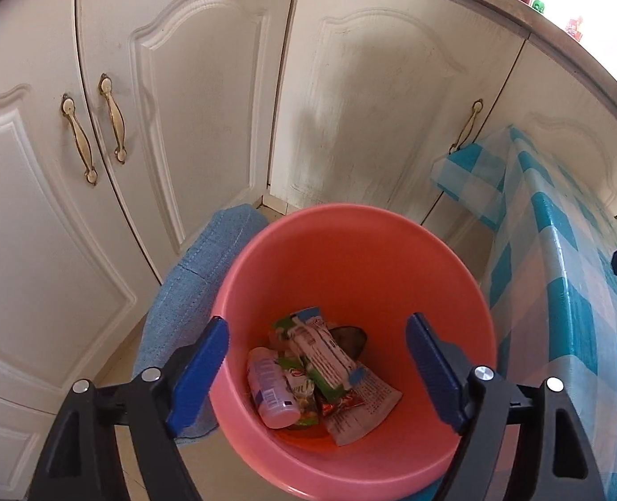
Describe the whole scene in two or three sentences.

A round pink tub holding a small bottle and several colourful packets sits on the floor in front of off-white cabinets with brass-coloured handles. A piece of blue denim-like fabric lies to its left, and a blue-and-white checked cloth hangs on the right. Two dark gripper fingers with blue pads reach in from the bottom of the view.

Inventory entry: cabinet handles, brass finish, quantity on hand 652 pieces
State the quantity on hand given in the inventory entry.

The quantity on hand is 652 pieces.

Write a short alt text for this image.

A gripper reaches over a pink tub of small packaged items beside off-white cabinets.

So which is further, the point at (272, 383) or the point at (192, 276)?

The point at (272, 383)

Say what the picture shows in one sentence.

The picture shows a pink tub with a bottle and assorted packets inside, seen from above between two gripper fingers in a room with off-white cabinets.

